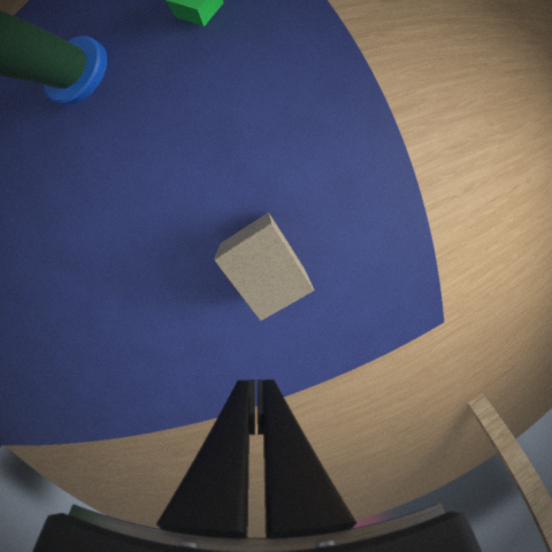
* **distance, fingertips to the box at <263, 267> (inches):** 6.0
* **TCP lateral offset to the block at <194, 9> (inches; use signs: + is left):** 2.4
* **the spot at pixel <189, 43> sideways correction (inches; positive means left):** 2.9
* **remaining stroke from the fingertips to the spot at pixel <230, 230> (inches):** 8.2
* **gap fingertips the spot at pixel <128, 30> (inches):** 15.0
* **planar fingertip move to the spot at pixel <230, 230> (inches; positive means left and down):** (1.1, -1.4)
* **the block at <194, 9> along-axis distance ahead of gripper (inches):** 6.2
